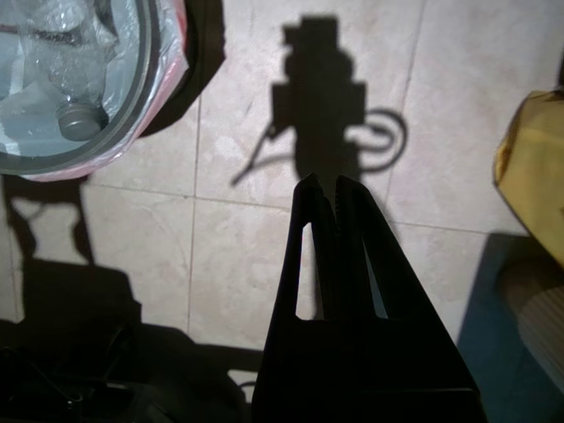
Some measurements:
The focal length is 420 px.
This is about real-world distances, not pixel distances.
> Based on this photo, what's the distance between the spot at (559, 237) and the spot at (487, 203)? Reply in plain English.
Roughly 5.0 inches.
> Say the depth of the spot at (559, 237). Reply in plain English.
Roughly 21.9 inches from the viewpoint.
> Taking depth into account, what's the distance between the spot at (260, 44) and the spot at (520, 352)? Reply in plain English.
27.4 inches
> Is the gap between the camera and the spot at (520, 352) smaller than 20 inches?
no
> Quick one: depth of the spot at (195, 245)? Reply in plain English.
It's about 28.2 inches away.
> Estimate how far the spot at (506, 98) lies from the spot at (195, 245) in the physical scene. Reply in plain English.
Somewhere around 21.2 inches.
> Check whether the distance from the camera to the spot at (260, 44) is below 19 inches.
no
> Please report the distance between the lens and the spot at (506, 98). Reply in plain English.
23.8 inches from the camera.
